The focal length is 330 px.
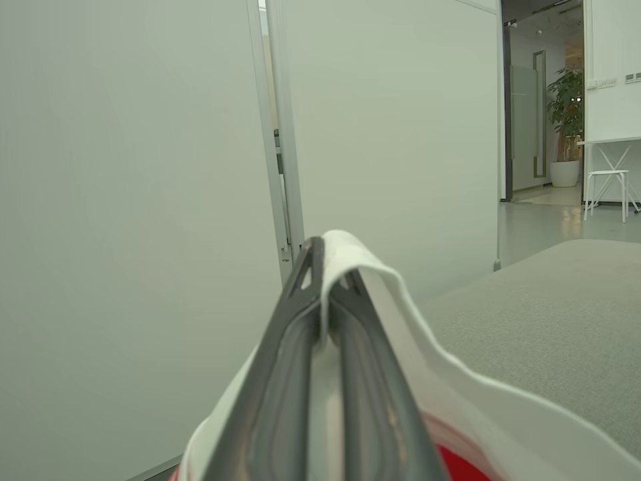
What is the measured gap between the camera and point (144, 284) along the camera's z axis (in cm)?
67.4

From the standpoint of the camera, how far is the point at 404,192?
1065mm

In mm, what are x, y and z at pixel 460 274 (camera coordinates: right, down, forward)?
(546, 131, 1288)

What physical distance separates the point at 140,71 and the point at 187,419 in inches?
30.19

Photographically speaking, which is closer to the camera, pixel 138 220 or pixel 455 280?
pixel 138 220

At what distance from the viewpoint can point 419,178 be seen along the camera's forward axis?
1092 mm

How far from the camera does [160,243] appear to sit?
68.2 centimetres

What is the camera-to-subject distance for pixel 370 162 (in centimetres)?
97.1

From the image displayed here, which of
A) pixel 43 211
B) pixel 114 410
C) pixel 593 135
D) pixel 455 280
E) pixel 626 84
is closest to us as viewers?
pixel 43 211

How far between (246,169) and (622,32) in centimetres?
391.6

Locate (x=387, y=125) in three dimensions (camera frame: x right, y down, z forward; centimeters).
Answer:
(20.5, -34.9, 98.7)

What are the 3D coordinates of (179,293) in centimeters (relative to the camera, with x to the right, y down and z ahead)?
(-31.0, 11.7, 71.7)

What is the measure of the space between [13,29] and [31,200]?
287mm

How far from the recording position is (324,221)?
90.7cm

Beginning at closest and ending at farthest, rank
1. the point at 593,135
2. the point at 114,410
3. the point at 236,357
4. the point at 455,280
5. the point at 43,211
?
the point at 43,211 < the point at 114,410 < the point at 236,357 < the point at 455,280 < the point at 593,135

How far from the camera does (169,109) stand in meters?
0.655

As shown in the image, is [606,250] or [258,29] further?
[606,250]

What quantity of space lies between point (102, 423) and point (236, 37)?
0.878 metres

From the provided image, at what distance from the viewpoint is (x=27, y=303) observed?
564 mm

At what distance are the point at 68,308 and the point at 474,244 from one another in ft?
4.297

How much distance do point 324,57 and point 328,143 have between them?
224 mm

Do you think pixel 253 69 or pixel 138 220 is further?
pixel 253 69

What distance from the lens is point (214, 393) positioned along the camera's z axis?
78.9cm
